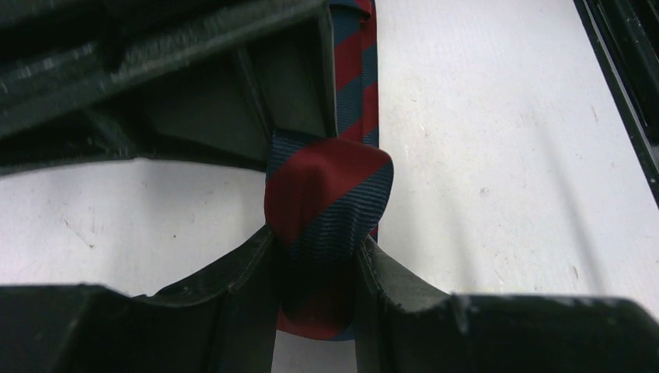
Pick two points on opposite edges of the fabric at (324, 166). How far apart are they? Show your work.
Physical size ≈ 4.4 cm
Edge pixels: (269, 160), (392, 175)
Size in pixels = √((392 - 269)² + (175 - 160)²) = 124 px
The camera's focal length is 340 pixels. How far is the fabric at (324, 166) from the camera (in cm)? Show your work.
Distance from the camera = focal length × physical size / size in pixels = 340 × 4.4 / 124 = 12.1 cm
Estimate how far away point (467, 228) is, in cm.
16.8
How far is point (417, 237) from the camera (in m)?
0.166
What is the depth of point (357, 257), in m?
0.109
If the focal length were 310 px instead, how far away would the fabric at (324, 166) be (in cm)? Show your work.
Distance from the camera = focal length × physical size / size in pixels = 310 × 4.4 / 124 = 11.0 cm
